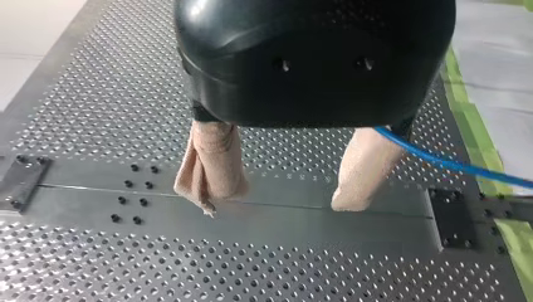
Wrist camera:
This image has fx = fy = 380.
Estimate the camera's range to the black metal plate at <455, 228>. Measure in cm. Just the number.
53.5

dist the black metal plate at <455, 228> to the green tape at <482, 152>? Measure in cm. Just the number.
17.5

